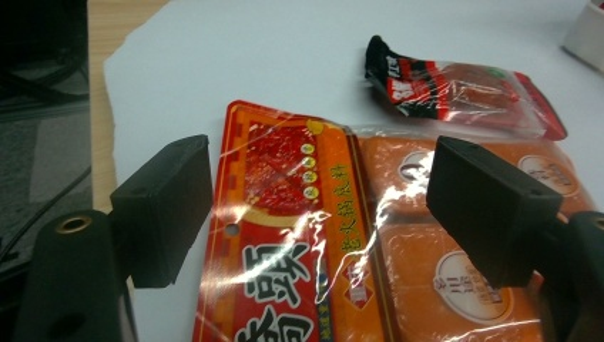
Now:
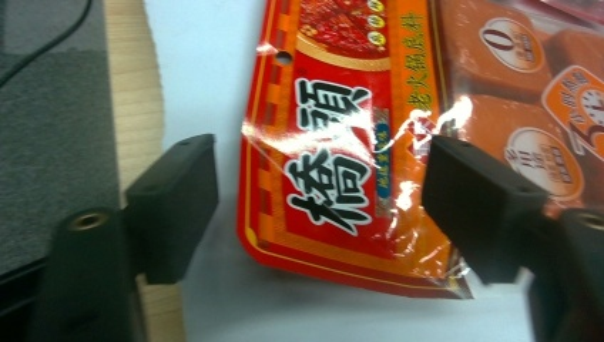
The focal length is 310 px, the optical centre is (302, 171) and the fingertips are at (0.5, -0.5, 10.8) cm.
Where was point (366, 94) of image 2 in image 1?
[305, 248]
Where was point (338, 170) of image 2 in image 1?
[283, 330]
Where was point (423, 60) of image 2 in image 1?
[351, 206]
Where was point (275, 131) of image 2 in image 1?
[225, 304]
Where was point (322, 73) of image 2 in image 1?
[265, 237]
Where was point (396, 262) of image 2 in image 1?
out of view
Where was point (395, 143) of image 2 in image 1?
[333, 291]
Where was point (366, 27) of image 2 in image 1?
[302, 185]
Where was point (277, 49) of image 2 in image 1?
[225, 222]
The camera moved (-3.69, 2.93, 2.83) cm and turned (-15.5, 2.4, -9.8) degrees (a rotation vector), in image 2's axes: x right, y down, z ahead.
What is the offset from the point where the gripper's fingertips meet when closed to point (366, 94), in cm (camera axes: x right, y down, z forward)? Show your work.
In image 1: (305, 248)
Lens distortion: small
Without the rotation = (305, 248) rotated by (15.5, -2.4, 9.8) degrees = (286, 161)
Parallax in x = 286 - 366 = -80 px
Pixels from centre = 286 - 302 = -16 px
Depth = (focal length · move right - pixels from centre · move ahead) / parallax = (310 · (-3.69) - (-16) · 2.83) / (-80) = (-1143.9 - (-45.28)) / (-80) = -1098.62 / (-80) = 13.7 cm
Right of the camera = (x - centre x) · depth / focal length = (366 - 302) · 13.7 / 310 = 2.8 cm
Down from the camera = (y - centre y) · depth / focal length = (94 - 171) · 13.7 / 310 = -3.4 cm
From the fingertips = (right, down, depth) - fingertips = (2.8, -3.4, 13.7) - (0.5, -0.5, 10.8) = (2.3, -2.9, 2.9) cm
Would the fingertips close on that exact spot? no
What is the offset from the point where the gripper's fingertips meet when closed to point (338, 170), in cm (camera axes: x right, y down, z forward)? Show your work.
In image 1: (283, 330)
Lens distortion: small
Without the rotation = (283, 330) rotated by (15.5, -2.4, 9.8) degrees = (254, 230)
Parallax in x = 254 - 338 = -84 px
Pixels from centre = 254 - 302 = -48 px
Depth = (focal length · move right - pixels from centre · move ahead) / parallax = (310 · (-3.69) - (-48) · 2.83) / (-84) = (-1143.9 - (-135.84)) / (-84) = -1008.06 / (-84) = 12.0 cm
Right of the camera = (x - centre x) · depth / focal length = (338 - 302) · 12.0 / 310 = 1.4 cm
Down from the camera = (y - centre y) · depth / focal length = (170 - 171) · 12.0 / 310 = 0.0 cm
From the fingertips = (right, down, depth) - fingertips = (1.4, 0.0, 12.0) - (0.5, -0.5, 10.8) = (0.9, 0.5, 1.2) cm
Would the fingertips close on that exact spot? maybe
